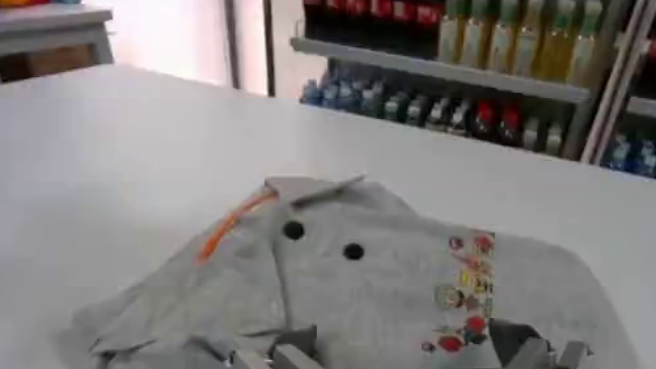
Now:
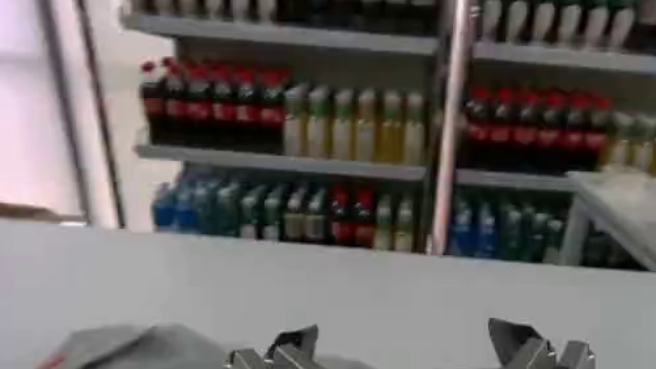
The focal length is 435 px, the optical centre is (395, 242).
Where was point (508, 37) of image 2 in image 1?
out of view
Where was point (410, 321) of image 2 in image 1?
[591, 235]
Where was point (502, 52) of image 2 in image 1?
out of view
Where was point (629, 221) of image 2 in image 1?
out of view
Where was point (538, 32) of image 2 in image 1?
out of view
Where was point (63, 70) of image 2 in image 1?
out of view
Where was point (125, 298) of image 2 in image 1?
[296, 164]
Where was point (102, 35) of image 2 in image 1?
out of view
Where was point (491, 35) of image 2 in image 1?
out of view
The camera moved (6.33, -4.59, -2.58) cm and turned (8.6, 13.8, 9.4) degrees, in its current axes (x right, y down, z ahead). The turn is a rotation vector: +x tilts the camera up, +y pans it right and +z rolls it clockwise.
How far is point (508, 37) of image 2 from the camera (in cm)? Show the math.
In image 1: out of view, so can't triangulate
Depth by eye: about 102.3 cm
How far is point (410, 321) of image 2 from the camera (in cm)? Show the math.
In image 1: (591, 235)
Lens distortion: small
With the camera's turn undone = (591, 235) rotated by (-8.6, -13.8, -9.4) degrees = (478, 277)
Parallax in x = 478 - 410 = 68 px
Pixels from centre = 478 - 395 = 83 px
Depth = (focal length * move right - pixels from centre * move ahead) / parallax = (435 * 6.33 - 83 * (-2.58)) / 68 = (2753.55 - (-214.14)) / 68 = 2967.69 / 68 = 43.6 cm
